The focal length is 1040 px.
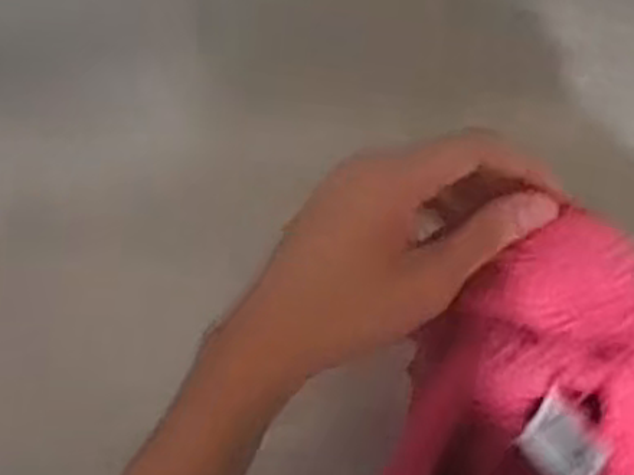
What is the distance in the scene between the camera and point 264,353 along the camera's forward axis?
431mm

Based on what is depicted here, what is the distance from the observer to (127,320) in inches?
27.45

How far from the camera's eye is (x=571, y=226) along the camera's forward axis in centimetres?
41.3

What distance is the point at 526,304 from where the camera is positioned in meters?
0.411

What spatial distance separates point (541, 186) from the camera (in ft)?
1.358

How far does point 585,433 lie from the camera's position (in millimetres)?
381

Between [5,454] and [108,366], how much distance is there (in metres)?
0.086

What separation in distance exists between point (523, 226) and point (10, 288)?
39.5cm

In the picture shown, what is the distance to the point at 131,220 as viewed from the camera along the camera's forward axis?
0.701 m

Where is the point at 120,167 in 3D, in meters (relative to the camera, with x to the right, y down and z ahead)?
(-0.130, -0.045, 0.702)

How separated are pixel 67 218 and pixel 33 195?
0.025 metres

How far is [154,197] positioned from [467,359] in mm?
335

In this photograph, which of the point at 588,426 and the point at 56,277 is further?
the point at 56,277

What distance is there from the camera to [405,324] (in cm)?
40.9

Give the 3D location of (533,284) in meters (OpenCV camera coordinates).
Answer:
(0.087, 0.019, 0.412)

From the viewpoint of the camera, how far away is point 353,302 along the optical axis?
411 millimetres

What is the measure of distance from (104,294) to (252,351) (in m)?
0.287

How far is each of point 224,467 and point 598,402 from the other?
0.542 feet

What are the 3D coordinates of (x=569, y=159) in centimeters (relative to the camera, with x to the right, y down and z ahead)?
(17.3, -5.3, 71.0)

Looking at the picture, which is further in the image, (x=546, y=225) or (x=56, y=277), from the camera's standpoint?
(x=56, y=277)
